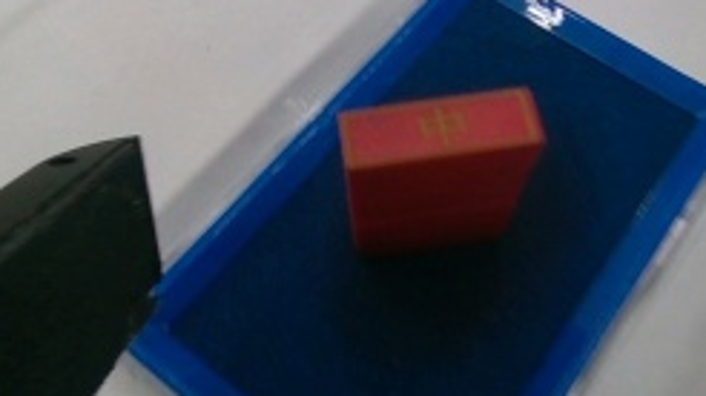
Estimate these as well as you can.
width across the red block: 3 cm
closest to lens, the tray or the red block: the red block
